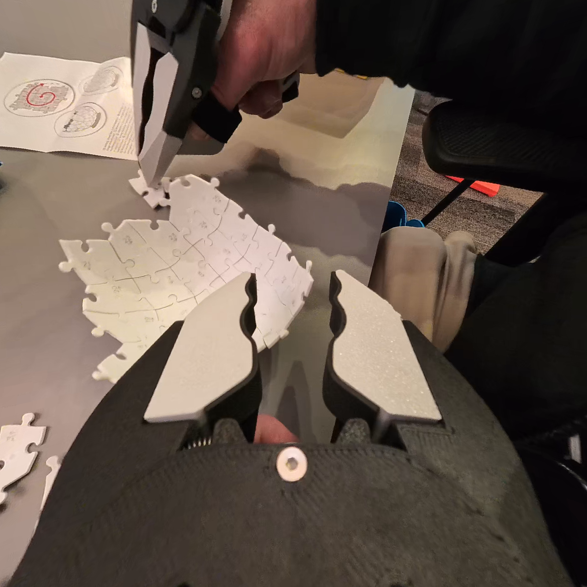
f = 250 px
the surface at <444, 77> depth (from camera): 18 cm
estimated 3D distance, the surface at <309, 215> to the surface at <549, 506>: 23 cm
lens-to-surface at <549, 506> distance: 11 cm
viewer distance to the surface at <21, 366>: 16 cm
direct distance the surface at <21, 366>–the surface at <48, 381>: 2 cm
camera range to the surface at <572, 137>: 18 cm
